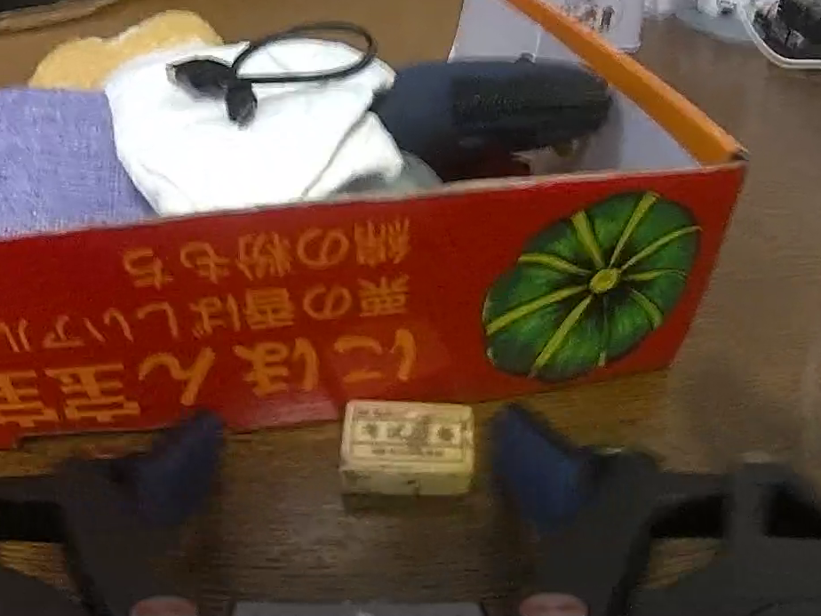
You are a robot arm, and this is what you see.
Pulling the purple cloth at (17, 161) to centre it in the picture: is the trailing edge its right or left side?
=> left
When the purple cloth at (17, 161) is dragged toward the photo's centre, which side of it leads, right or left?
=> right
